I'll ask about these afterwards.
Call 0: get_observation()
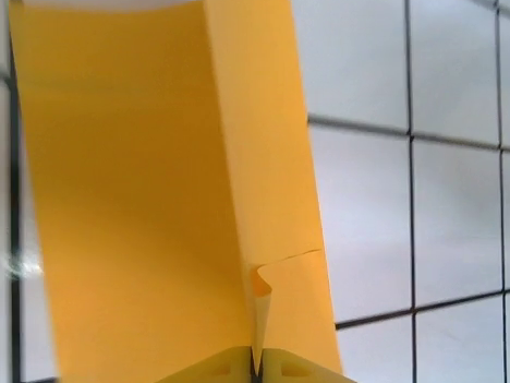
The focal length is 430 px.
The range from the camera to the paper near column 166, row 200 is 0.162 m.
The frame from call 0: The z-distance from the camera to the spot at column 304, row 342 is 0.194 m.
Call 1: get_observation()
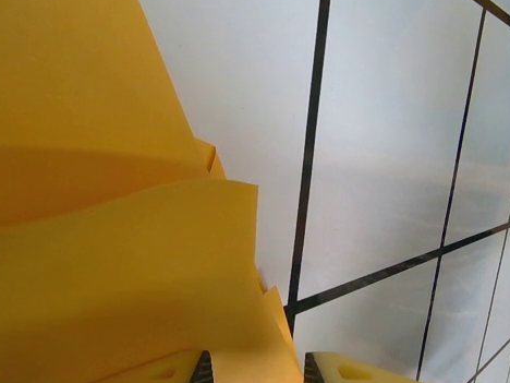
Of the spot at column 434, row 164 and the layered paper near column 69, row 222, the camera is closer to the layered paper near column 69, row 222.
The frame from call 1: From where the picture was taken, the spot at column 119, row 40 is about 0.069 m away.
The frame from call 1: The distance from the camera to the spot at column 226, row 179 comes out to 0.088 m.
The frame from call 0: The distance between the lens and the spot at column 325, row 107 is 0.213 m.
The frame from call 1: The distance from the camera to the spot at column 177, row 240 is 0.079 m.
